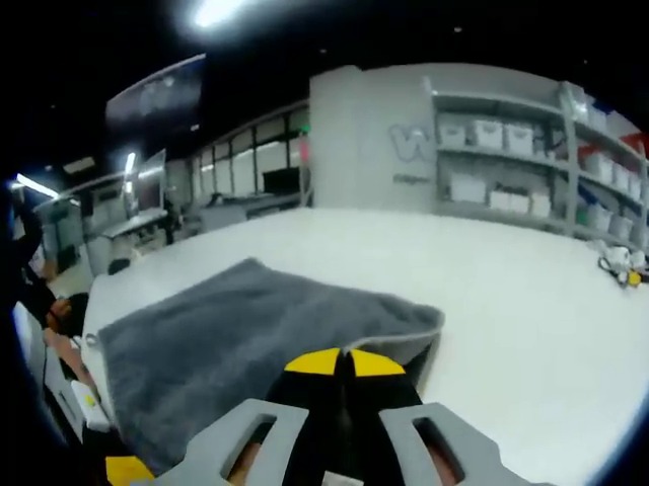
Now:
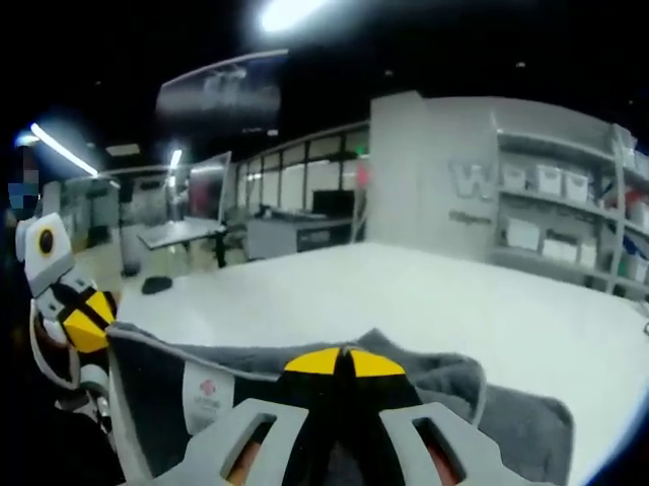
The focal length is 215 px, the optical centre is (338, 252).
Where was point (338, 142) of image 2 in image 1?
[282, 123]
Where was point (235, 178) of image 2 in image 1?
[188, 172]
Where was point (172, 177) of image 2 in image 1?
[128, 183]
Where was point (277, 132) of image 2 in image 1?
[198, 126]
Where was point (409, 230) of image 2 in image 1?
[355, 197]
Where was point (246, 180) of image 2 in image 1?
[200, 172]
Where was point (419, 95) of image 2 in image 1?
[357, 68]
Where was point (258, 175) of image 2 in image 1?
[210, 166]
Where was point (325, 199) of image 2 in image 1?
[273, 179]
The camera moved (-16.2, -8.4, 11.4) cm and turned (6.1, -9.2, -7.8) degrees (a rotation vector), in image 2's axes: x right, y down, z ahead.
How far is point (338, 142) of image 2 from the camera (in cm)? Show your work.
Same point in image 1: (282, 123)
Lens distortion: too large to triangulate
Depth ≈ 371.6 cm
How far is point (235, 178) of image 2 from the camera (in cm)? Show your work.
Same point in image 1: (188, 172)
Lens distortion: too large to triangulate
Depth ≈ 533.4 cm
